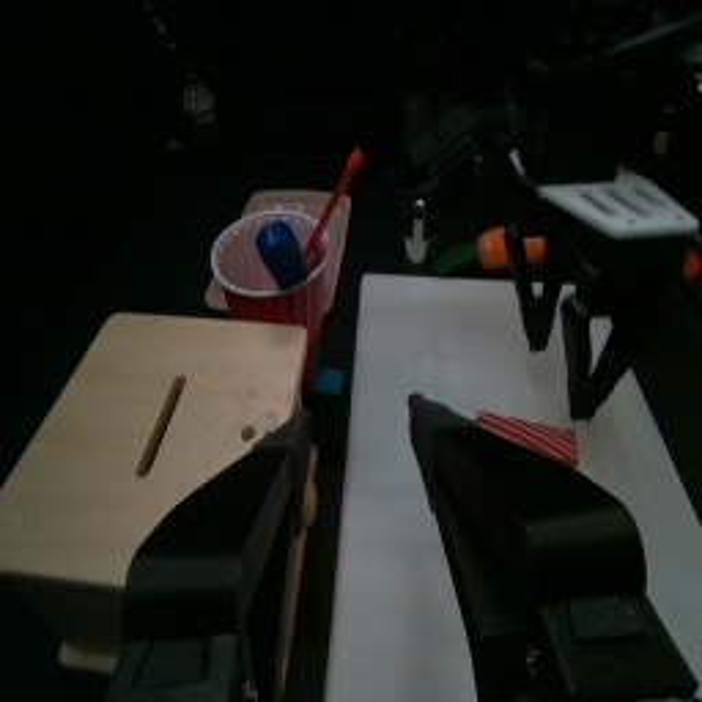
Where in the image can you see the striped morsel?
(527,434)

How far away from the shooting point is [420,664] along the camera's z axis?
27.9cm

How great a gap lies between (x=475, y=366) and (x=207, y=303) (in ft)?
1.010

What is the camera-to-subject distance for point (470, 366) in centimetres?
43.2

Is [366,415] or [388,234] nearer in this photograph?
[366,415]

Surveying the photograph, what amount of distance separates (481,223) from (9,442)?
22.21 inches

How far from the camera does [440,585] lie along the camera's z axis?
12.12 inches

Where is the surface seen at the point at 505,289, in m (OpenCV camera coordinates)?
(0.179, -0.057, 0.499)

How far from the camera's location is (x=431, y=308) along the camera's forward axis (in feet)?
1.584

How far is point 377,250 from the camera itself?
0.554 metres

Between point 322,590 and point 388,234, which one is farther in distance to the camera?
point 388,234

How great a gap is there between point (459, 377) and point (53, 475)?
331mm

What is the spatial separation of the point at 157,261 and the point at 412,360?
13.88 inches

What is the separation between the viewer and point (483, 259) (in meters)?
0.512

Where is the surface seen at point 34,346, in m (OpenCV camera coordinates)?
(-0.350, -0.006, 0.468)

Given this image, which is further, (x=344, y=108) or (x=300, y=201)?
(x=344, y=108)

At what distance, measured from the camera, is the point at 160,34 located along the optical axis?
2.454 feet

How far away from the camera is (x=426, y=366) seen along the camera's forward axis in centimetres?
43.3
